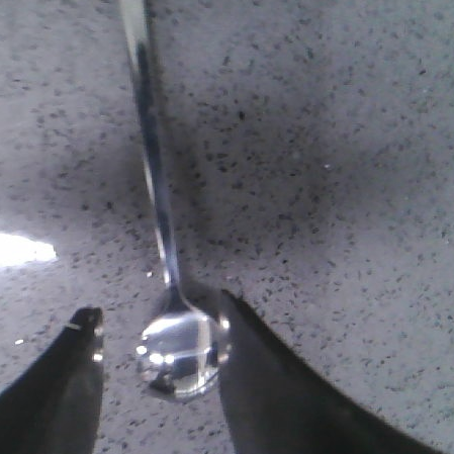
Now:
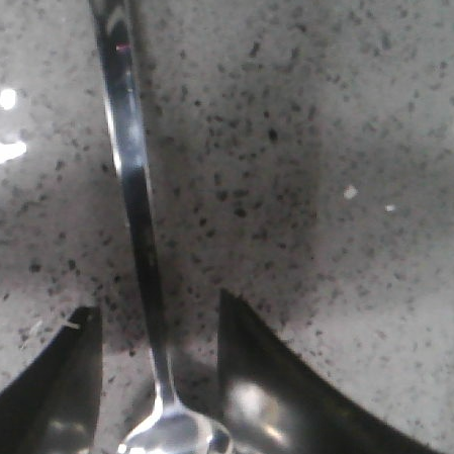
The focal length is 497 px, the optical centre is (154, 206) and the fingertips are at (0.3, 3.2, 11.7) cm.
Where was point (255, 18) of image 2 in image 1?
[225, 41]
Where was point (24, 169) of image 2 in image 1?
[80, 138]
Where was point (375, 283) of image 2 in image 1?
[323, 222]
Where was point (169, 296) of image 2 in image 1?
[175, 232]
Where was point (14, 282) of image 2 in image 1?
[71, 218]
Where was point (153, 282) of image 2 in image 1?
[164, 224]
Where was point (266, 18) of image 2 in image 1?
[232, 41]
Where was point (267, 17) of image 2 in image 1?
[233, 40]
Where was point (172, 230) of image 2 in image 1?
[177, 180]
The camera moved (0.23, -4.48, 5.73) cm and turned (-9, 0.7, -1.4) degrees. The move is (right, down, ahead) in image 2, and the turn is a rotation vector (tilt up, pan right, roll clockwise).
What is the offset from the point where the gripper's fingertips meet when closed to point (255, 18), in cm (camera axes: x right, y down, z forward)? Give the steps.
In image 1: (225, 41)
Lens distortion: small
Corrected for the turn = (225, 41) rotated by (9, -0.7, 1.4) degrees = (229, -49)
Disparity in y = -49 - 18 = -67 px
Pixels from centre = -49 - 206 = -255 px
Depth = (focal length * move down - pixels from centre * move ahead) / disparity = (497 * (-4.48) - (-255) * 5.73) / (-67) = (-2226.56 - (-1461.15)) / (-67) = -765.41 / (-67) = 11.4 cm
Right of the camera = (x - centre x) * depth / focal length = (255 - 154) * 11.4 / 497 = 2.3 cm
Down from the camera = (y - centre y) * depth / focal length = (18 - 206) * 11.4 / 497 = -4.3 cm
Offset = (right, down, depth) - fingertips = (2.3, -4.3, 11.4) - (0.3, 3.2, 11.7) = (2.0, -7.5, -0.3) cm
Would the fingertips close on that exact spot? no
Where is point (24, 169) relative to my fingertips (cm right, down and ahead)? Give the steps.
In image 1: (80, 138)
Lens distortion: small
Corrected for the turn = (80, 138) rotated by (9, -0.7, 1.4) degrees = (74, 54)
Disparity in y = 54 - 169 = -115 px
Pixels from centre = 54 - 206 = -152 px
Depth = (focal length * move down - pixels from centre * move ahead) / disparity = (497 * (-4.48) - (-152) * 5.73) / (-115) = (-2226.56 - (-870.96)) / (-115) = -1355.6 / (-115) = 11.8 cm
Right of the camera = (x - centre x) * depth / focal length = (24 - 154) * 11.8 / 497 = -3.1 cm
Down from the camera = (y - centre y) * depth / focal length = (169 - 206) * 11.8 / 497 = -0.9 cm
Offset = (right, down, depth) - fingertips = (-3.1, -0.9, 11.8) - (0.3, 3.2, 11.7) = (-3.4, -4.1, 0.1) cm
Would the fingertips close on that exact spot? no
